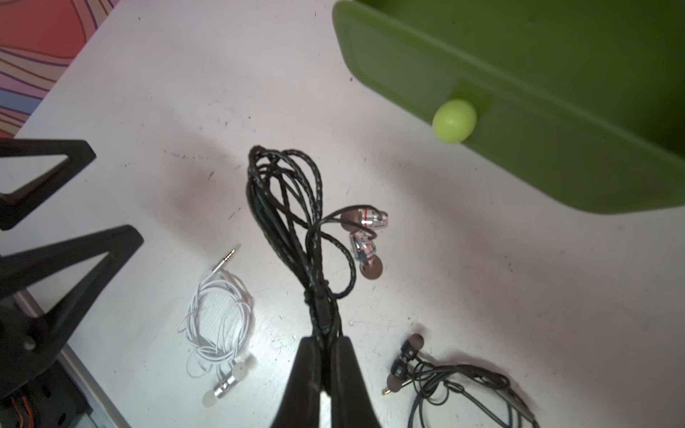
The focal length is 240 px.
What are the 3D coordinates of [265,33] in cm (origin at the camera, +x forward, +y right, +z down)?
(31.5, -10.2, -22.3)

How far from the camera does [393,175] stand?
0.251 m

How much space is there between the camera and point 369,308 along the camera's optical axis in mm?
226

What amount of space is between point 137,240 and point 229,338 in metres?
0.133

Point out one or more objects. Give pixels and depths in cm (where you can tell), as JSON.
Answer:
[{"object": "black braided earphones", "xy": [285, 207]}, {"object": "table", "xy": [184, 110], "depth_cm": 30.5}]

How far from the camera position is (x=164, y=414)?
226mm

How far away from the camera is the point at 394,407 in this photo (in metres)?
0.207

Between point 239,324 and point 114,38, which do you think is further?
point 114,38

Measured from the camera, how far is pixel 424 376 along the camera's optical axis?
0.206m

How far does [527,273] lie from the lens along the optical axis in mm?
217

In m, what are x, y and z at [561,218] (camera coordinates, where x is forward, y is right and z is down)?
(0.224, 0.192, 0.004)

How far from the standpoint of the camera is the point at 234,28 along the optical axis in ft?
1.065

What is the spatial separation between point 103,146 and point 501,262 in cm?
49.2

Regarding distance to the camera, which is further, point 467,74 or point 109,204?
point 109,204

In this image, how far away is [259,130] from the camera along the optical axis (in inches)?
11.16

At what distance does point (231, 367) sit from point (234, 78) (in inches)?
12.33

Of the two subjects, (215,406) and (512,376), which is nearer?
(512,376)

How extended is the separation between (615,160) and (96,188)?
48.0 cm
